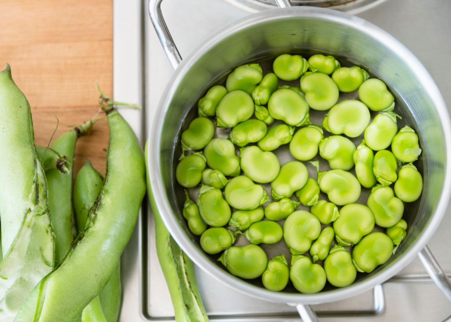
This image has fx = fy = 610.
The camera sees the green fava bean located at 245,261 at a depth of 33.6cm.
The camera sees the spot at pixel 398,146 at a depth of 34.0cm.
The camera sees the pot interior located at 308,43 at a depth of 34.9cm.
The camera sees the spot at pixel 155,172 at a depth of 31.0cm.
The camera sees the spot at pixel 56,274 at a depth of 29.8cm.
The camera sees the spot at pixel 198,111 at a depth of 35.9cm.
